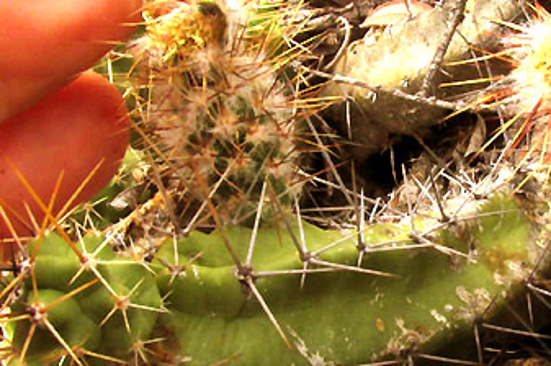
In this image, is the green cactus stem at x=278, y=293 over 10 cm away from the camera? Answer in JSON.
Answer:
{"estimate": true}
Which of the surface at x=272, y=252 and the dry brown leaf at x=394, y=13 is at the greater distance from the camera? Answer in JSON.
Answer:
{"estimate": "dry brown leaf at x=394, y=13"}
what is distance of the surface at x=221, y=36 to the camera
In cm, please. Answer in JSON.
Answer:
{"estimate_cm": 17.6}
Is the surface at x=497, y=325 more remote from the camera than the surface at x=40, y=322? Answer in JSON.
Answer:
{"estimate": true}
